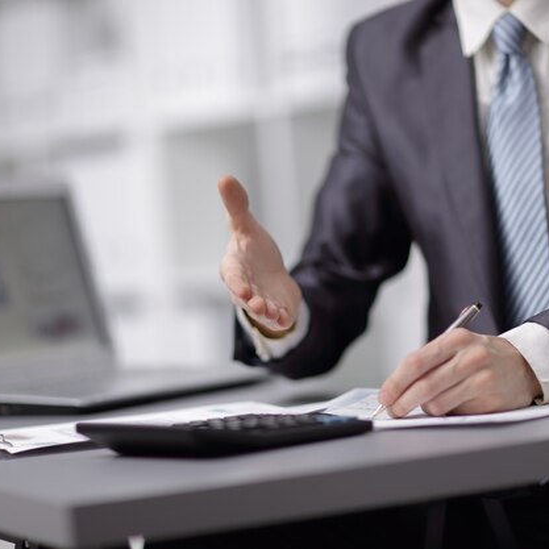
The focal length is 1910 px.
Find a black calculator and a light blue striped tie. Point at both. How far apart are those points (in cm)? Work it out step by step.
Black calculator: at (221, 433), depth ≈ 138.3 cm
Light blue striped tie: at (518, 177), depth ≈ 203.4 cm
Offset in the image plane ≈ 37.1 cm
Depth offset = 203.4 − 138.3 = 65.1 cm
Total distance = √(offset in the image plane² + depth offset²) = √(37.1² + 65.1²) = 74.9 cm
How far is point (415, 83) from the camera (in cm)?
216.1
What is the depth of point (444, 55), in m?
2.143
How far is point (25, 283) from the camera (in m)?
2.287
